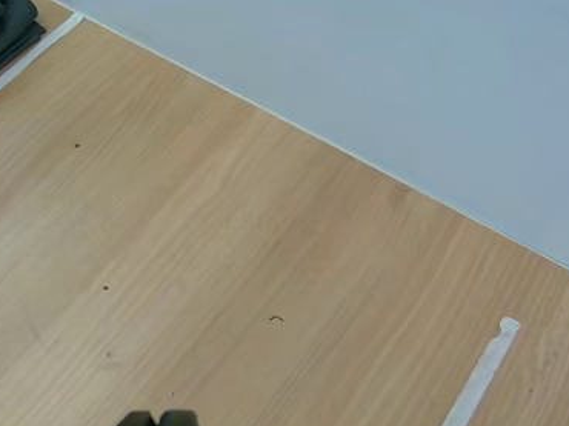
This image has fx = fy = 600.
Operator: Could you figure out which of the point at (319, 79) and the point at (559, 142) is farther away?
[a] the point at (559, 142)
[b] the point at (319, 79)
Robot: b
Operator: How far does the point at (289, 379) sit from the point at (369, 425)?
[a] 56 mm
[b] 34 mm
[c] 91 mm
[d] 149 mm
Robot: a
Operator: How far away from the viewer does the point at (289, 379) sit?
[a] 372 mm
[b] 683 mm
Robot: a
